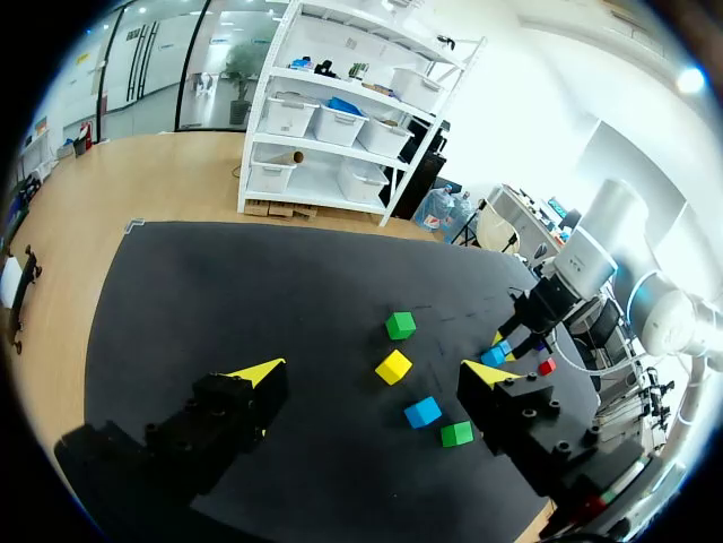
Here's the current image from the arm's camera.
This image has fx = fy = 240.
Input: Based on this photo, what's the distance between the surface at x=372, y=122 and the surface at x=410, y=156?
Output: It's about 42 cm.
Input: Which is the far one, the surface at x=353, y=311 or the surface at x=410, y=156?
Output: It would be the surface at x=410, y=156.
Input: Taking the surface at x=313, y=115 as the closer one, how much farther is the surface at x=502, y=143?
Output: Around 97 cm, I think.
